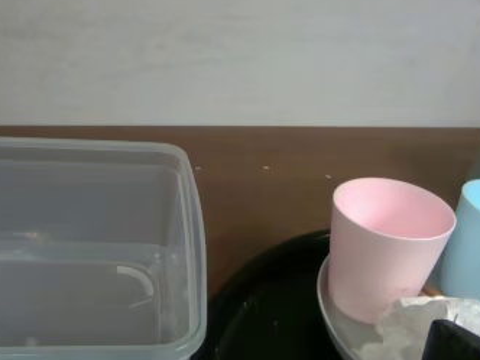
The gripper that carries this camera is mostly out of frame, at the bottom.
The lateral move that lines the hand up with the pink cup is 4.9 inches right.
Measured from the camera, the pink cup is 11.7 inches away.
